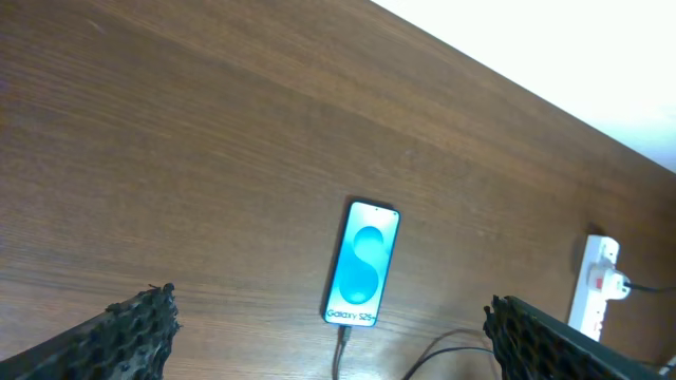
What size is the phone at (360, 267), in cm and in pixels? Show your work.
True size ≈ 15.7 cm
Edge pixels: (347, 324), (376, 205)
Size in pixels = √((376 − 347)² + (324 − 205)²) = 122 px
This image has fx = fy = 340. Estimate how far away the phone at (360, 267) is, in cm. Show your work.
Depth = focal length × true size / size in pixels = 340 × 15.7 / 122 = 43.8 cm
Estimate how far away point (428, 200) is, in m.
0.49
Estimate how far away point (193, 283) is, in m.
0.37
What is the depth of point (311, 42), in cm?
41.7
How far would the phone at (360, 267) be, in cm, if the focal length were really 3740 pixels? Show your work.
Depth = focal length × true size / size in pixels = 3740 × 15.7 / 122 = 481.3 cm
